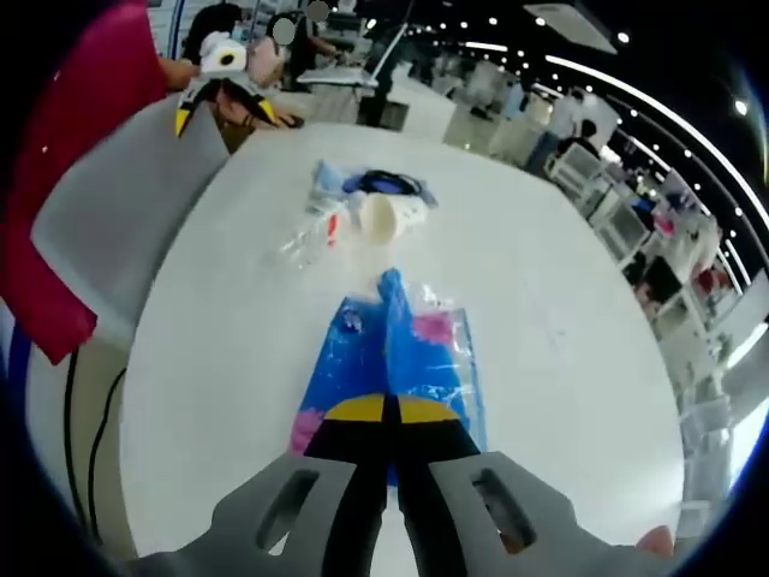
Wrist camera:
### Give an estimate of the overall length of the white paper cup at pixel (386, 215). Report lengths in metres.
0.097 metres end to end.

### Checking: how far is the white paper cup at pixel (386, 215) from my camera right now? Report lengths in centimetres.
I'd say 32.6 centimetres.

